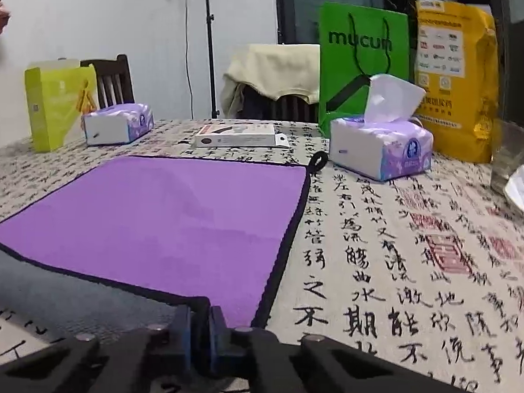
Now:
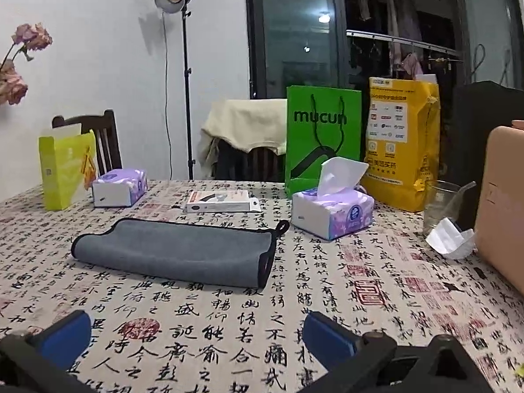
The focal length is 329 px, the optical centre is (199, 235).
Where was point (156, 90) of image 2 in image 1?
[176, 38]
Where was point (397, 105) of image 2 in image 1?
[451, 33]
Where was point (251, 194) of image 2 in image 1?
[277, 131]
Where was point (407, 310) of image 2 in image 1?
[503, 283]
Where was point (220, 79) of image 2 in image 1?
[245, 27]
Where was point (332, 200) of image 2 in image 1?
[384, 128]
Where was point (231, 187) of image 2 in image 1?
[254, 125]
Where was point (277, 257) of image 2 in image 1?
[312, 197]
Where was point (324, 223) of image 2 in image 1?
[375, 157]
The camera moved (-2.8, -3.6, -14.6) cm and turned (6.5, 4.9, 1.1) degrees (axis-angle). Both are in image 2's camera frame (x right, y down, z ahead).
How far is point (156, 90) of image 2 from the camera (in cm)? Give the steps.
In image 1: (176, 38)
Lens distortion: too large to triangulate
Depth ≈ 191.9 cm
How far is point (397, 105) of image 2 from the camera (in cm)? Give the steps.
In image 1: (451, 33)
Lens distortion: too large to triangulate
Depth ≈ 59.4 cm
